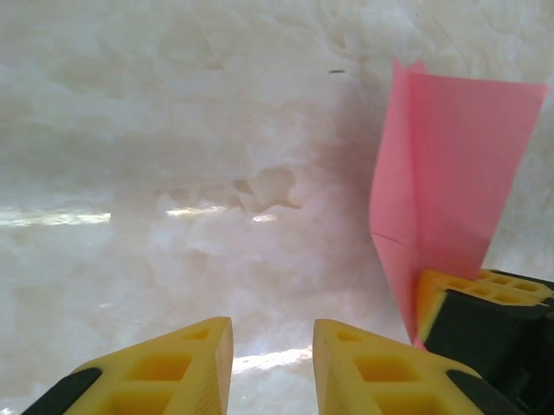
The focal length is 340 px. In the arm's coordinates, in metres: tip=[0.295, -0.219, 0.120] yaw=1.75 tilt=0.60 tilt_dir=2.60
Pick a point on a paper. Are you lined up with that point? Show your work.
Paper: at (456, 133)
Going straight down, the gripper lands at: (194, 267)
Error right in the picture ≈ 0.116 m
Error up in the picture ≈ 0.073 m
Picture right, in the arm's axes = (cos(yaw), sin(yaw)) = (cos(1.75), sin(1.75)) = (-0.178, 0.984)
Picture up, in the arm's axes = (-sin(yaw), cos(yaw)) = (-0.984, -0.178)
Move = error right × picture right + error up × picture up = 0.116 × (-0.178, 0.984) + 0.073 × (-0.984, -0.178) = (-0.092, 0.101) m
Goal = tip + move = (0.295, -0.219) + (-0.092, 0.101) = (0.203, -0.118) m
Distance to move = √((-0.092)² + 0.101²) = 0.137 m
Lined up (within 0.02 m)? 0.137 ≥ 0.02, so no
